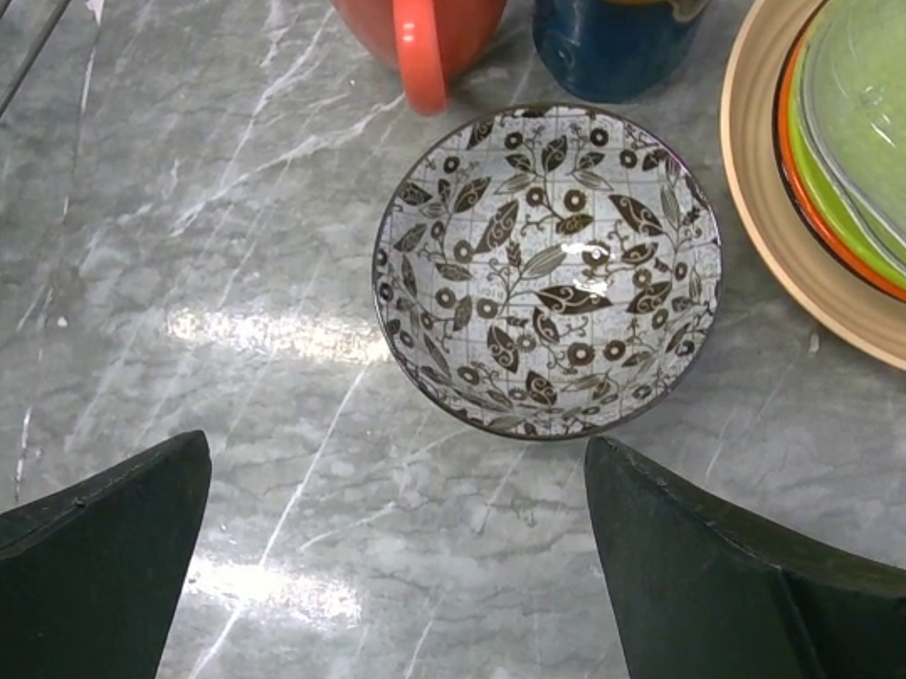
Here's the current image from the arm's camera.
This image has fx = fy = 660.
hand lateral shift for the leaf-pattern bowl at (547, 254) (inches) ... right 2.3
gripper tip distance to the orange mug (inches) ... 5.5
camera range to the leaf-pattern bowl (inches) ... 10.6
